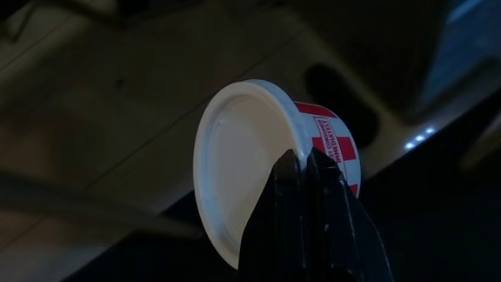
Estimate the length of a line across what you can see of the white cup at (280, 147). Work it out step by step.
Real size ≈ 7.6 cm
Edges: (196, 198), (336, 115)
Apparent size = sqrt((336 - 196)^2 + (198 - 115)^2) = 163 px
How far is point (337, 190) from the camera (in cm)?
8.3
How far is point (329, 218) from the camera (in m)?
0.074
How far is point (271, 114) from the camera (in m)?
0.130
